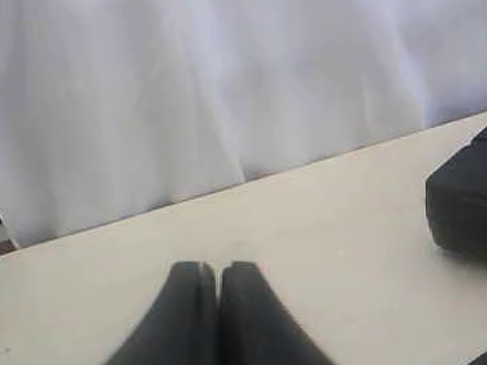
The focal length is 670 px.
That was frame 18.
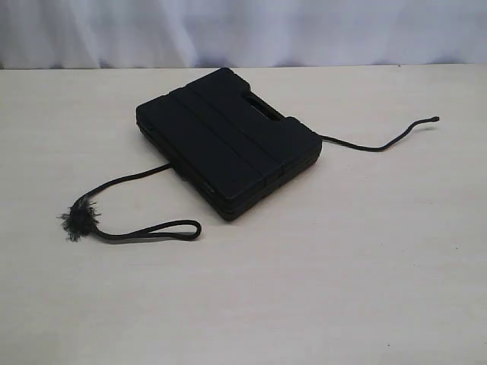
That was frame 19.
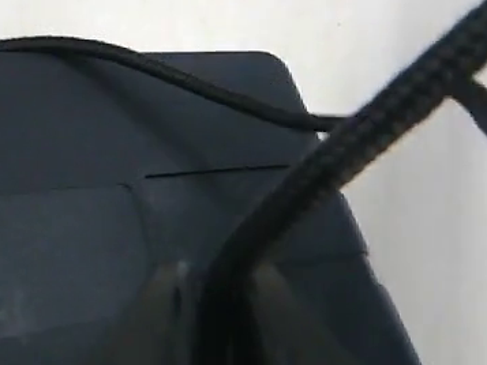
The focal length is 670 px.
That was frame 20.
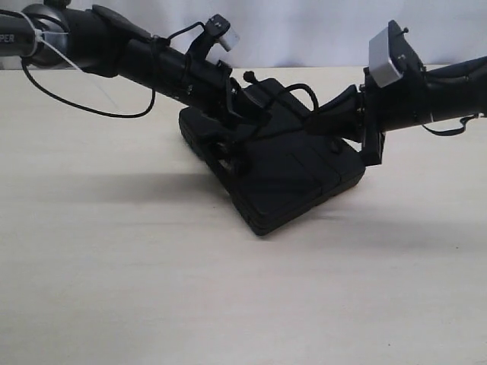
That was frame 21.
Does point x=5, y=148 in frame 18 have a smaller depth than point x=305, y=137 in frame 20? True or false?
false
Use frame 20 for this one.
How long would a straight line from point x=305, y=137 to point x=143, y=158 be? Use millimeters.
67 mm
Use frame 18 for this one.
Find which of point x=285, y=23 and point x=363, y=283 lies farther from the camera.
point x=285, y=23
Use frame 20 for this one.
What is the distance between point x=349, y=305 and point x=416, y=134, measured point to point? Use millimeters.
169 mm
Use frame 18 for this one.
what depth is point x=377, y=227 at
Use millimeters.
563 mm
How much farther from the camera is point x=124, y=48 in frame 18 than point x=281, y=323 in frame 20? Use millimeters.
523 mm
